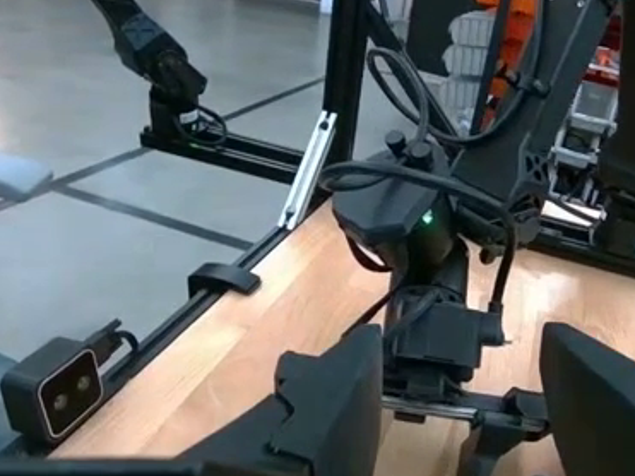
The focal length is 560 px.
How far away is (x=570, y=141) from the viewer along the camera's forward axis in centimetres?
204.9

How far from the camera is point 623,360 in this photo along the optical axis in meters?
0.08

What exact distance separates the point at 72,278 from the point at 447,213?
178.8 centimetres

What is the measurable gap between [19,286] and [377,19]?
1613 millimetres

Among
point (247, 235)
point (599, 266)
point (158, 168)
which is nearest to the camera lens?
point (599, 266)

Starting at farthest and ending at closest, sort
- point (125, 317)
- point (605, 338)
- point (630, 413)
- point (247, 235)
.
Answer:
1. point (247, 235)
2. point (125, 317)
3. point (605, 338)
4. point (630, 413)

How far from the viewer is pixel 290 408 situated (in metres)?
0.07

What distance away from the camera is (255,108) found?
11.171 ft

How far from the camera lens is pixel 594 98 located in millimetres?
2009

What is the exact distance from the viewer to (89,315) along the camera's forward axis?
5.706 feet

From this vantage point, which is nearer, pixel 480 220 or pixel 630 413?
pixel 630 413

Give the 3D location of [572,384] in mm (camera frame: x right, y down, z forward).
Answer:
(41, 23, 83)

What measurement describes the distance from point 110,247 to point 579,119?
1.79 meters

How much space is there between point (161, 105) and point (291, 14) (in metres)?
5.00

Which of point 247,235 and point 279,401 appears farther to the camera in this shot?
point 247,235

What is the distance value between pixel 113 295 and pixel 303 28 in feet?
13.23

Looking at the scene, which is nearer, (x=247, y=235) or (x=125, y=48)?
(x=125, y=48)

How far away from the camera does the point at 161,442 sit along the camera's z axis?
1.227ft

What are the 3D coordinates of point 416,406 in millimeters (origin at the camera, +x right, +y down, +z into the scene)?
(64, 108, 345)

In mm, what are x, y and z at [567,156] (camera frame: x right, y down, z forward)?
(958, -313, 2006)

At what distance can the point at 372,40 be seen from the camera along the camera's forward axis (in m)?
0.63

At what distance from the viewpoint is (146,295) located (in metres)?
1.85

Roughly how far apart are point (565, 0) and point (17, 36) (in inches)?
188.01
